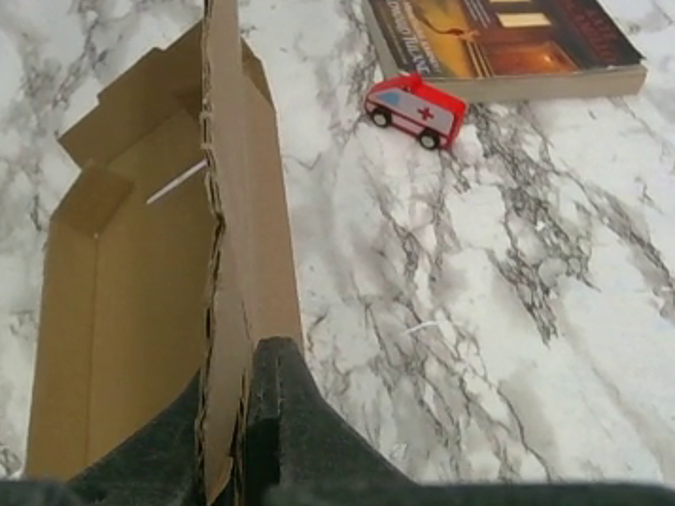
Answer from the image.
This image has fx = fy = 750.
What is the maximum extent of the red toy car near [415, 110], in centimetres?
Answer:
6.9 centimetres
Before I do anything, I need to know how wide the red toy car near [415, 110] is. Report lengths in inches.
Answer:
1.5 inches
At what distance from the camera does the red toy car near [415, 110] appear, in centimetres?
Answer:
51.8 centimetres
